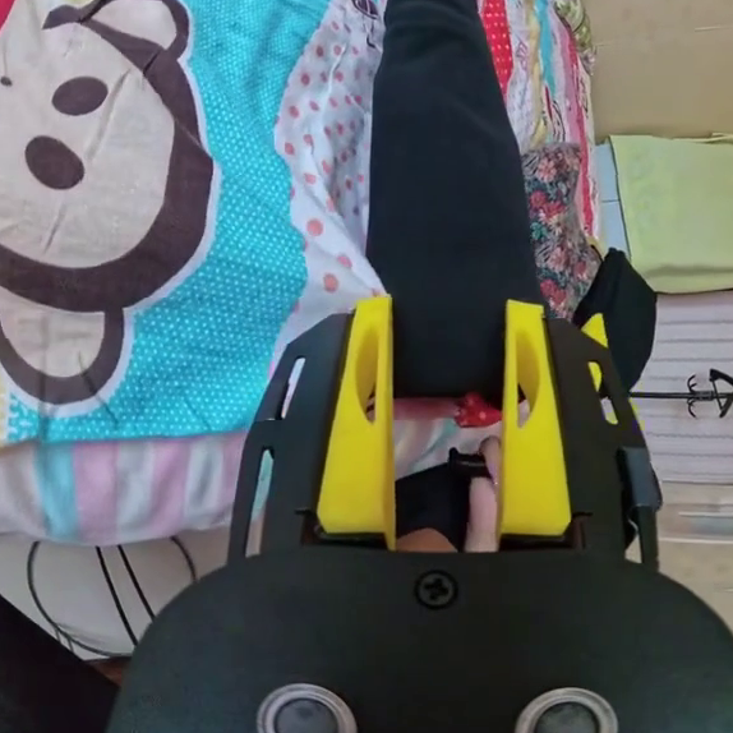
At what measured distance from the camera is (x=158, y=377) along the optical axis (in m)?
0.142

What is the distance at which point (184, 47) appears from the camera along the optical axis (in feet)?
0.426

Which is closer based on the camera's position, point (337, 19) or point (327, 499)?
point (327, 499)

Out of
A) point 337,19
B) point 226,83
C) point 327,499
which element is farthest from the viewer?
point 337,19

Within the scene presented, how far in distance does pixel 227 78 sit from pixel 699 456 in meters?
2.654

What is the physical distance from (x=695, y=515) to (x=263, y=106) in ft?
8.086

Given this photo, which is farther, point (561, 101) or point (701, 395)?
point (701, 395)

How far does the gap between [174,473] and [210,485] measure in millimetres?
23

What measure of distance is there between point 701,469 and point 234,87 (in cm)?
269.4

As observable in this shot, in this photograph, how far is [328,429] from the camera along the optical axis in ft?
0.279

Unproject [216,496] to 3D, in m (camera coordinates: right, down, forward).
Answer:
(-0.083, 0.071, 0.188)

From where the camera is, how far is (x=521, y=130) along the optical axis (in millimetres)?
460

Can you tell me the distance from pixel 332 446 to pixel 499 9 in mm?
694

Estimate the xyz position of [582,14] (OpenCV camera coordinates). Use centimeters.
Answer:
(69.7, -124.1, 70.6)

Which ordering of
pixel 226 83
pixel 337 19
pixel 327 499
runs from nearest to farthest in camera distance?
pixel 327 499
pixel 226 83
pixel 337 19

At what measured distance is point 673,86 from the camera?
0.948m

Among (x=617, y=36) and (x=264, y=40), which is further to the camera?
(x=617, y=36)

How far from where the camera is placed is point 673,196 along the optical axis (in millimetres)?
1340

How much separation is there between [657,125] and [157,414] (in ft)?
7.920

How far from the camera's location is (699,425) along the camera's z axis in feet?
5.176

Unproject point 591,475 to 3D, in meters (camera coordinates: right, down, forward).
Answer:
(0.046, 0.025, 0.065)

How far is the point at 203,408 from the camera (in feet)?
0.515

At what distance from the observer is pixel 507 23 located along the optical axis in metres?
0.390
